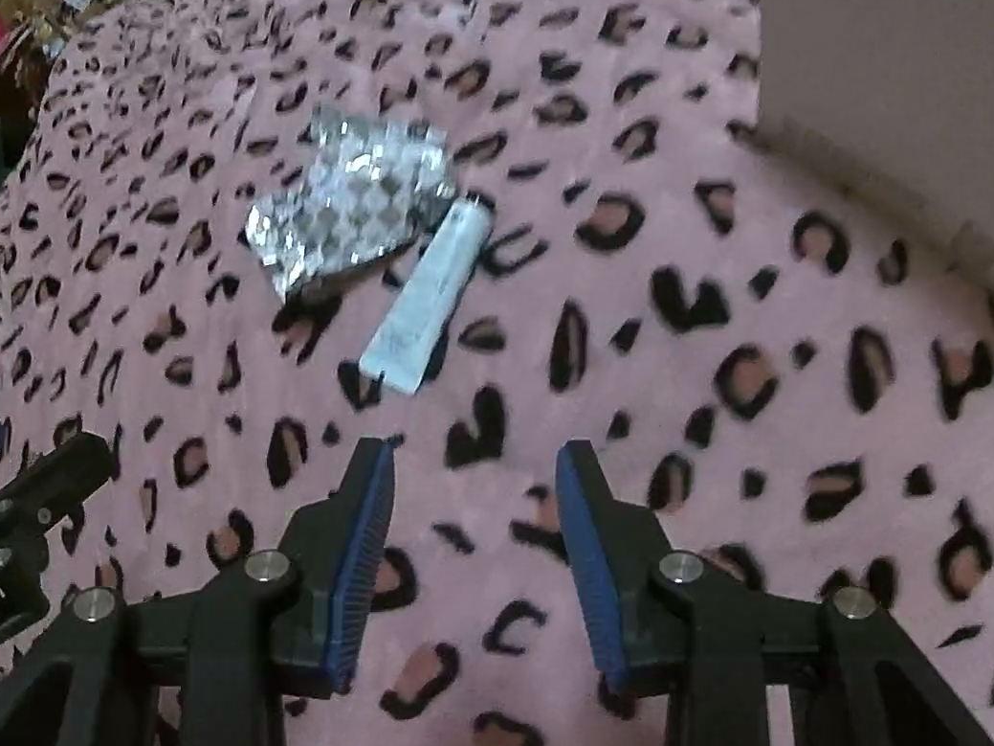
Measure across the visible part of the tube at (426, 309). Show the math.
Actual span ≈ 10.6 cm
Edges: (382, 383), (487, 209)
Span in pixels = √((487 − 382)² + (383 − 209)²) = 203 px
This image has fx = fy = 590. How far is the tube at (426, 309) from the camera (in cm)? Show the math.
Depth = focal length × actual span / span in pixels = 590 × 10.6 / 203 = 30.8 cm
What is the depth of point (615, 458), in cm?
24.3
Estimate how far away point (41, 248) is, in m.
0.493
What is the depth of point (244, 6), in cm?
65.2
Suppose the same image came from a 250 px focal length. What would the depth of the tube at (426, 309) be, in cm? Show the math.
Depth = focal length × actual span / span in pixels = 250 × 10.6 / 203 = 13.1 cm
